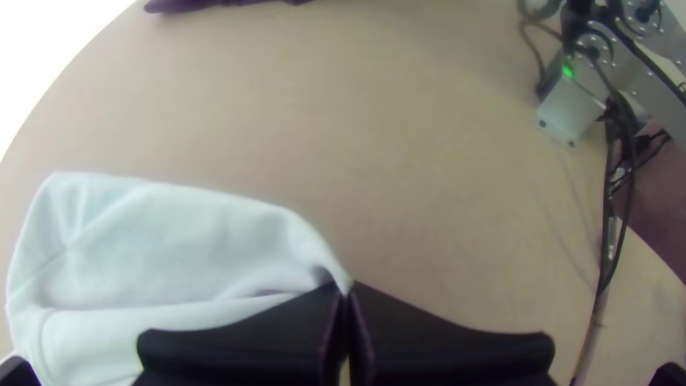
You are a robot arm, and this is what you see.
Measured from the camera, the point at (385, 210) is 8.3 inches away.
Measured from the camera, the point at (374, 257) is 7.7 inches away.
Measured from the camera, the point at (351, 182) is 8.6 inches away.
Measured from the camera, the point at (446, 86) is 10.3 inches away.
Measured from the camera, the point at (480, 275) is 7.5 inches away.
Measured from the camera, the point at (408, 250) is 7.8 inches away.
